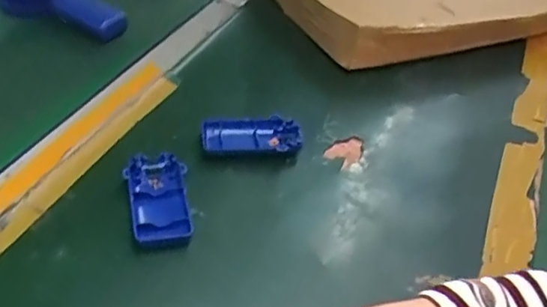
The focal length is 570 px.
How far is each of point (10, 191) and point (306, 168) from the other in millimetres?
261

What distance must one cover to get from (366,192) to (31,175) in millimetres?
293

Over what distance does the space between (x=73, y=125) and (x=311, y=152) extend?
0.747ft

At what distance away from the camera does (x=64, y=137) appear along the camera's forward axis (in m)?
0.519

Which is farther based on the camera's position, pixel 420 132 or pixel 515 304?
pixel 420 132

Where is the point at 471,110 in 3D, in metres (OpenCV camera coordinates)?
(0.248, -0.054, 0.712)

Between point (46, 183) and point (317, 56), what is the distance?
1.317 feet

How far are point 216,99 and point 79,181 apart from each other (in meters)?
0.187

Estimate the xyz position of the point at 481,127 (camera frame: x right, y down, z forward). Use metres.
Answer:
(0.270, -0.034, 0.739)

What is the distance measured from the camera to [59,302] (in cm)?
40.3

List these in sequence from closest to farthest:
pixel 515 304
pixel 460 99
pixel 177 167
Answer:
pixel 515 304 → pixel 177 167 → pixel 460 99

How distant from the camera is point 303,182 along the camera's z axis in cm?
53.4

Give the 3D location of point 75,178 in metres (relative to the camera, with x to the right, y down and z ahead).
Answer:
(-0.173, 0.022, 0.496)

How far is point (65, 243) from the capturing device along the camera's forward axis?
0.444 metres

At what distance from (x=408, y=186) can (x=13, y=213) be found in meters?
0.343

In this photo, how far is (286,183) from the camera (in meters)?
0.532

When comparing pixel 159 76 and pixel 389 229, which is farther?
pixel 159 76

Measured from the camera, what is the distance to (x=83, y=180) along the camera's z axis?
49.9 centimetres

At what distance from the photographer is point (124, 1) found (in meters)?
0.915

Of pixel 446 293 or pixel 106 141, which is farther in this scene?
pixel 106 141

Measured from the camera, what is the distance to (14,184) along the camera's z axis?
47.2cm

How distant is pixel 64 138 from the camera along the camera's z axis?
0.518m

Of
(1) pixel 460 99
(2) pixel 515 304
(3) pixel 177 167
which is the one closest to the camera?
(2) pixel 515 304
